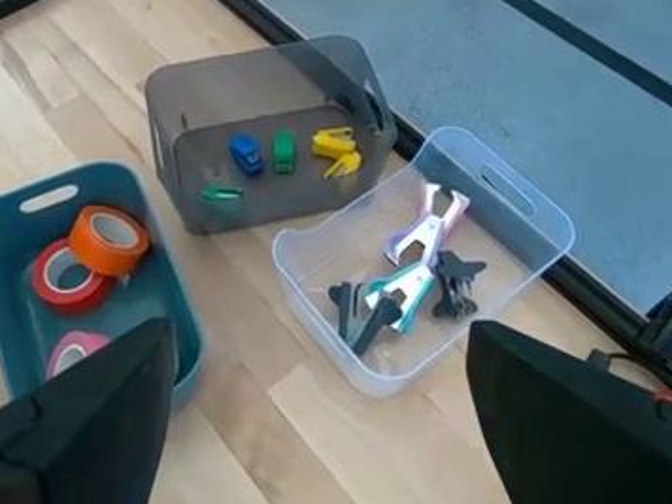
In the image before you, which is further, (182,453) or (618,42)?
(618,42)

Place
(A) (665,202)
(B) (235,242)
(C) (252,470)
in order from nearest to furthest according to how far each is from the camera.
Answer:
1. (C) (252,470)
2. (B) (235,242)
3. (A) (665,202)

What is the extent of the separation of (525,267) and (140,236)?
0.325 metres

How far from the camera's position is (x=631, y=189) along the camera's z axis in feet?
5.488

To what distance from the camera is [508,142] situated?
172.9 centimetres

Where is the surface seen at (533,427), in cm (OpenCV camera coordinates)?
(2.7, 2.4, 8.9)

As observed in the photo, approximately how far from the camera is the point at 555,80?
1860 mm

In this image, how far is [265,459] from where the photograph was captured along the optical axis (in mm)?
450

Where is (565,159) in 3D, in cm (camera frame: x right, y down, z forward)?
(60.7, -25.0, 171.0)

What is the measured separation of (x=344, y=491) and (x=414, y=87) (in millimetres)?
1531

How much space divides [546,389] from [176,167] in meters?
0.515

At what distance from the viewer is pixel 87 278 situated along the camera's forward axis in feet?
1.612

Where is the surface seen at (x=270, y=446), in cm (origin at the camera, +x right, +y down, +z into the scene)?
(-5.0, 14.4, 45.5)

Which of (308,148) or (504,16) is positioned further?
(504,16)

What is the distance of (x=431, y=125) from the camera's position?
1.737 meters

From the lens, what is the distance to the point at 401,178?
21.68 inches

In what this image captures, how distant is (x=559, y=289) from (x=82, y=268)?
39.9 centimetres

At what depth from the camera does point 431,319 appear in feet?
1.676

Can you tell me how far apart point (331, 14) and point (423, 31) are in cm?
29.7

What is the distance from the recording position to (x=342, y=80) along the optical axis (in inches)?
23.07

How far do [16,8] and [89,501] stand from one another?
756 mm

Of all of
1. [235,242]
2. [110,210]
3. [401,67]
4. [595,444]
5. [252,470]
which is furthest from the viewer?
[401,67]
